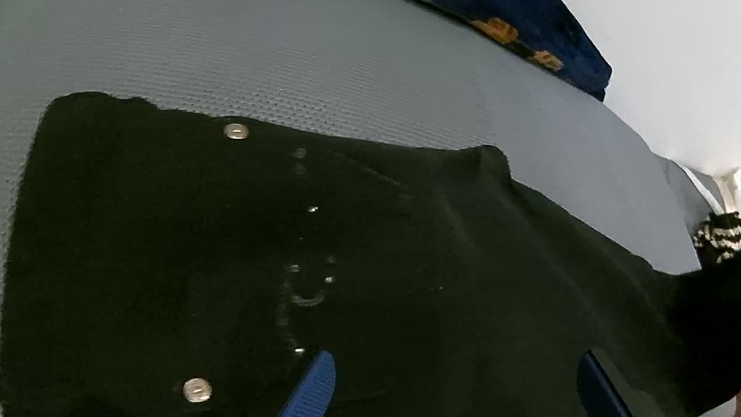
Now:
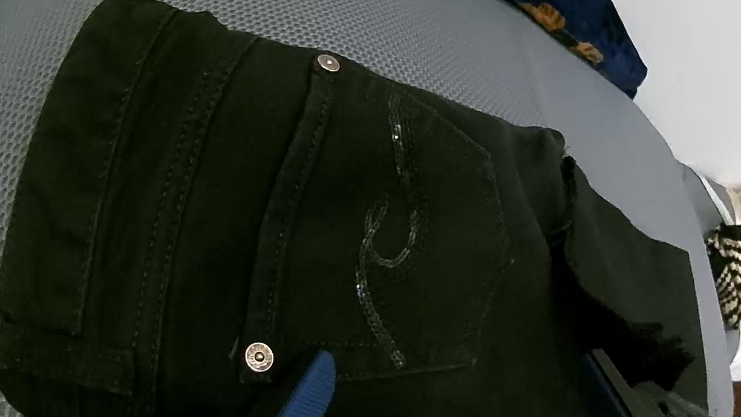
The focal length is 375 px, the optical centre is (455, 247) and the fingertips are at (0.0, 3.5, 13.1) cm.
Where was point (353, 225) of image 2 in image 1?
[272, 272]
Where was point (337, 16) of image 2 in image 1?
[274, 66]
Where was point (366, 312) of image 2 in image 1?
[292, 348]
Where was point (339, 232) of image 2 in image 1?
[258, 279]
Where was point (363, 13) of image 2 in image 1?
[301, 58]
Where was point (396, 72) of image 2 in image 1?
[328, 113]
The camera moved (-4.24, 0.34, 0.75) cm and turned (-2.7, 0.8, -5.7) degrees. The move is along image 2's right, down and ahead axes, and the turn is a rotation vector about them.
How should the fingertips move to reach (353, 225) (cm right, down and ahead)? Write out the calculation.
In image 1: (272, 272)
Lens distortion: too large to triangulate
Depth by eye ~ 15.3 cm
Right of the camera = (x - centre x) * depth / focal length = (353 - 455) * 15.3 / 375 = -4.2 cm
Down from the camera = (y - centre y) * depth / focal length = (225 - 247) * 15.3 / 375 = -0.9 cm
Offset = (right, down, depth) - fingertips = (-4.2, -0.9, 15.3) - (0.0, 3.5, 13.1) = (-4.2, -4.4, 2.2) cm
Between the fingers? no
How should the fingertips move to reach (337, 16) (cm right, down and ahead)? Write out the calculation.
In image 1: (274, 66)
Lens distortion: too large to triangulate
Depth by eye ~ 22.1 cm
Right of the camera ~ -8.4 cm
Down from the camera ~ -16.5 cm
Offset = (right, down, depth) - fingertips = (-8.4, -16.5, 22.1) - (0.0, 3.5, 13.1) = (-8.4, -20.0, 9.0) cm
Between the fingers? no
